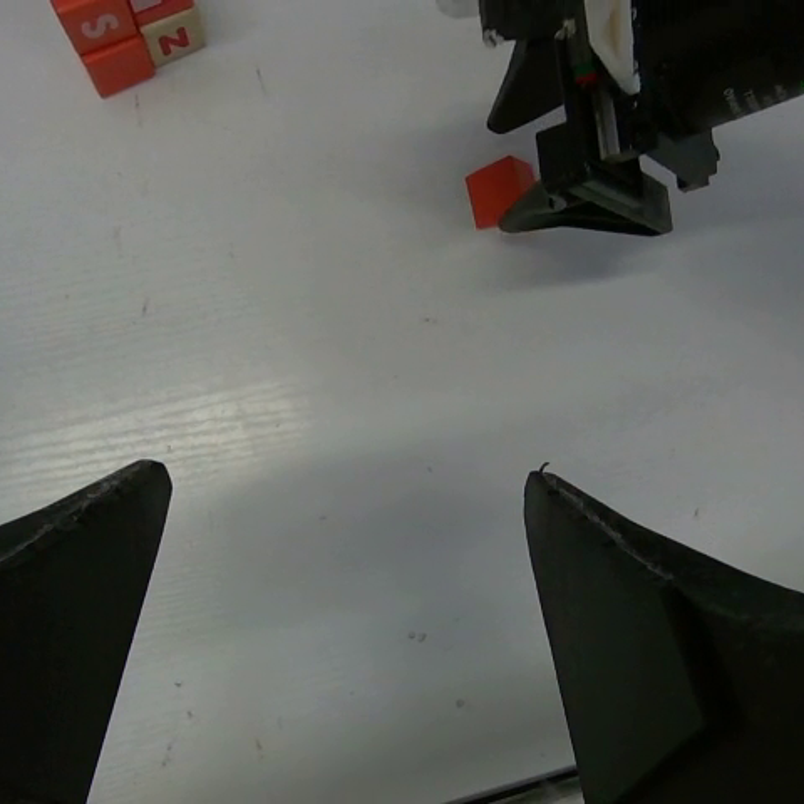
Give the along-axis distance from the fingertip plane to the tan block near (173, 37). Give it in inches. A rough figure will do. Return JSON.

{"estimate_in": 10}

How far to the side of the end effector does the tan block near (173, 37) lie? Give it in inches. A rough figure will do. Return JSON. Use signs: + is left.

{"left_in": 4}

How far should the hand move laterally to line up with the plain red-orange block near (496, 185)? Give it in inches. A rough figure will do. Return JSON. Use signs: + is left.

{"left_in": -3}

Is the gripper going to be short of the plain red-orange block near (496, 185) even after moving 15 inches in the direction it points? Return JSON.

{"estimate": false}

